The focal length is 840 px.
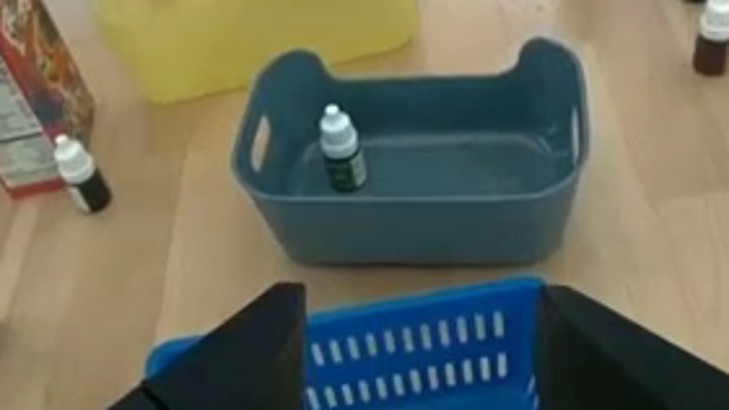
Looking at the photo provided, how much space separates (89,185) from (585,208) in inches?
9.95

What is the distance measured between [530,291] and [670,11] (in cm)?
26.0

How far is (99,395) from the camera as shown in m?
0.376

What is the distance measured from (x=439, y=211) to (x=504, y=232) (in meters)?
0.031

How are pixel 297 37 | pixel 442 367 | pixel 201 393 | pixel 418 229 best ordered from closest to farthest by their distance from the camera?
pixel 201 393, pixel 442 367, pixel 418 229, pixel 297 37

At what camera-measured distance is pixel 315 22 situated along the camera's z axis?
48.0 centimetres

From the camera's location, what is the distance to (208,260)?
41.8 cm

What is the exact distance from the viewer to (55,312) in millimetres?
411

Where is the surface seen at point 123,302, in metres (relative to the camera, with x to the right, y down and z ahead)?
(-0.118, 0.047, 0.408)

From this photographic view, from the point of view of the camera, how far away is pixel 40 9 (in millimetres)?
448

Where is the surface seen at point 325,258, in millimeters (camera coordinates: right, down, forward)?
(-18, 24, 391)

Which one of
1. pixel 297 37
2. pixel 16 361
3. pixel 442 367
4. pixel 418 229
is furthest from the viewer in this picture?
pixel 297 37

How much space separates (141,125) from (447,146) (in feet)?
0.605

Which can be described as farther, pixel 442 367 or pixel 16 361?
pixel 16 361

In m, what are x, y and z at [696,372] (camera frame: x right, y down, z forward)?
(0.031, 0.016, 0.080)

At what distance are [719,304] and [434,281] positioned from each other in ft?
0.400

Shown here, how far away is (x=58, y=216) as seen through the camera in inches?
17.89

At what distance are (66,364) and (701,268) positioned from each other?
0.956 feet

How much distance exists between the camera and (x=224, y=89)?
50.3cm

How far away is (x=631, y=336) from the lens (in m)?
0.089

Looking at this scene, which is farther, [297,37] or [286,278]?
[297,37]

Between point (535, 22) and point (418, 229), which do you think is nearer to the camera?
point (418, 229)

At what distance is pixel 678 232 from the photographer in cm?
38.8
